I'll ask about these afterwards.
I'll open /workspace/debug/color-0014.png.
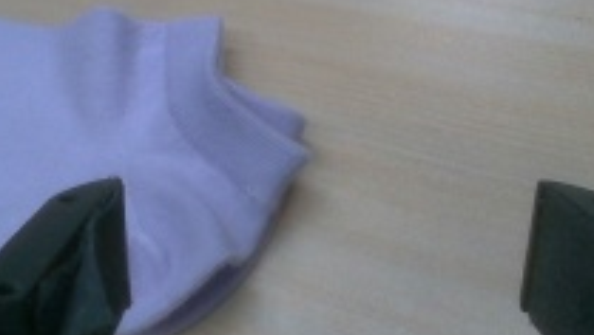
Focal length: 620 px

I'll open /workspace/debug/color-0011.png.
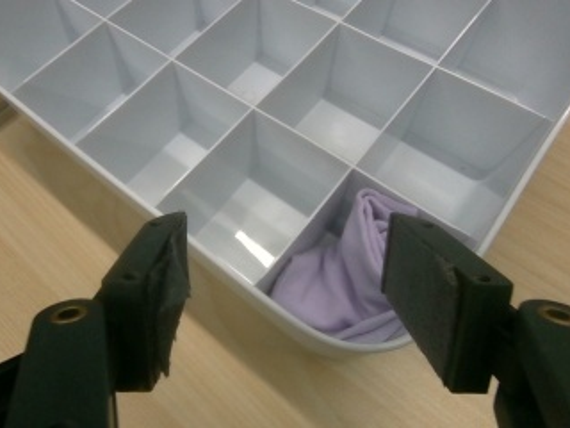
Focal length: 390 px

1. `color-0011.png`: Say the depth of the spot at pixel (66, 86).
0.239 m or so.
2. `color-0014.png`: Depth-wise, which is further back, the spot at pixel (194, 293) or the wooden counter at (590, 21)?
The farther one is the wooden counter at (590, 21).
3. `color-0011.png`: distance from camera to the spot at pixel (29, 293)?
Its depth is about 0.217 m.
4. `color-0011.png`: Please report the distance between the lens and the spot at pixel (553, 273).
Estimated at 0.223 m.
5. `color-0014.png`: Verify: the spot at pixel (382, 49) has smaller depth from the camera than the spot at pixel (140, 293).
No.
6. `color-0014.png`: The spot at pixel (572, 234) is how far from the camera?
Approximately 0.089 m.
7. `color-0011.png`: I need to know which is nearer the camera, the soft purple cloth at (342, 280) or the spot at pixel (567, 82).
The soft purple cloth at (342, 280) is in front.
